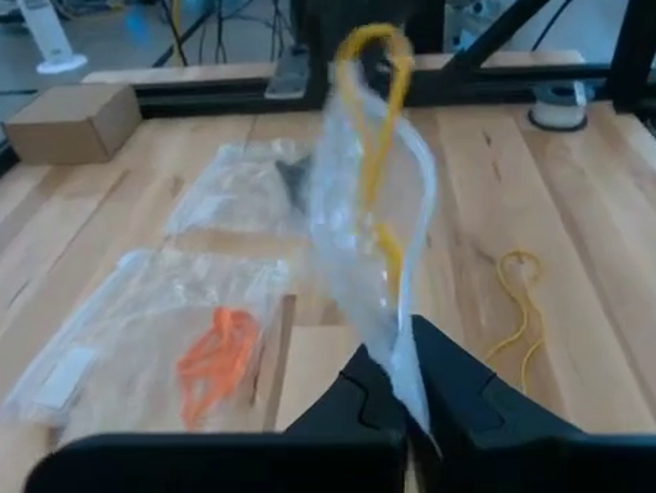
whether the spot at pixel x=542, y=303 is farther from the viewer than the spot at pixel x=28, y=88 no
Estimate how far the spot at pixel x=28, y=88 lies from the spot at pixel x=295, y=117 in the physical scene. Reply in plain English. Around 290.7 cm, point to point.
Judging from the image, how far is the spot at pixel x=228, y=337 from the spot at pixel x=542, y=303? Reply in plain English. Close to 22.5 cm.
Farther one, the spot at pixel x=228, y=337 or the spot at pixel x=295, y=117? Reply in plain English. The spot at pixel x=295, y=117, I'd say.
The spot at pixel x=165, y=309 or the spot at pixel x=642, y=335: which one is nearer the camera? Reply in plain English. The spot at pixel x=642, y=335, by the look of it.
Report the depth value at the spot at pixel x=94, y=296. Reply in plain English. Roughly 38.3 cm.
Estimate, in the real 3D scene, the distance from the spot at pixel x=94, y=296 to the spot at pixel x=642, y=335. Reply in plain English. Around 40.3 cm.
